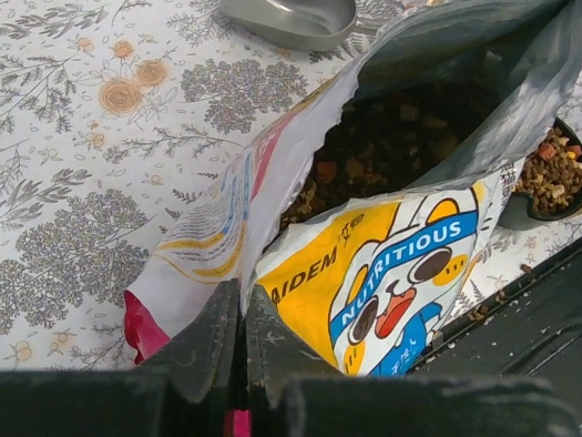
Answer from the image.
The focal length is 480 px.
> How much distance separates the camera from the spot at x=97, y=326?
about 37 cm
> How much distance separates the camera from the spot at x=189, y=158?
about 44 cm
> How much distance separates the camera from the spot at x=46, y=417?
about 3 cm
